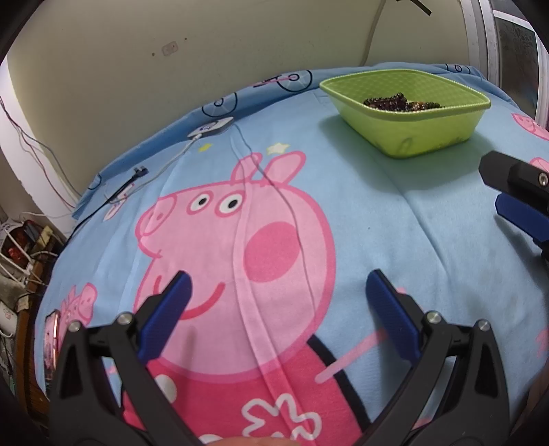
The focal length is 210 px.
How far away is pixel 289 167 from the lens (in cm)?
20.4

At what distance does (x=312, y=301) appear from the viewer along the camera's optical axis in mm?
112

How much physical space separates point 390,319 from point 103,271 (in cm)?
29.2

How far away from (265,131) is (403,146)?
193 mm

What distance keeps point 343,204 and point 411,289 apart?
0.079m

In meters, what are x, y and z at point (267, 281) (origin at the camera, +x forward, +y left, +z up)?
(0.130, 0.006, -0.040)

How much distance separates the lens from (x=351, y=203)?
0.149m

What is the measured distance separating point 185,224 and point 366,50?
47.0 centimetres

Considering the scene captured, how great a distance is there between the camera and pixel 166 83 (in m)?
0.332

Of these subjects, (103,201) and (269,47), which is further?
(103,201)

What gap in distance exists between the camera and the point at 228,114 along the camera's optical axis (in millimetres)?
378

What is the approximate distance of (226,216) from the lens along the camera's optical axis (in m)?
0.185

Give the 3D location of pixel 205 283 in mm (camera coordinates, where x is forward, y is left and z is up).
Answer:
(143, 52, -48)

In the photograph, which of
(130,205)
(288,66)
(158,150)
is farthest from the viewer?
(158,150)

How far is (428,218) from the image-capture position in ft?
0.384

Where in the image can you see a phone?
(51, 340)

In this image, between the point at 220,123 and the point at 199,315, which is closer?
the point at 199,315

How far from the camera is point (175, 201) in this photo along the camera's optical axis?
0.235m

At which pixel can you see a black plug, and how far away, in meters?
(137, 173), 0.368 meters

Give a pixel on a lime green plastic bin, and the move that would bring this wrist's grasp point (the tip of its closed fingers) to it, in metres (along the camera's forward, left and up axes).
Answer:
(412, 124), offset (-0.006, -0.103, 0.106)
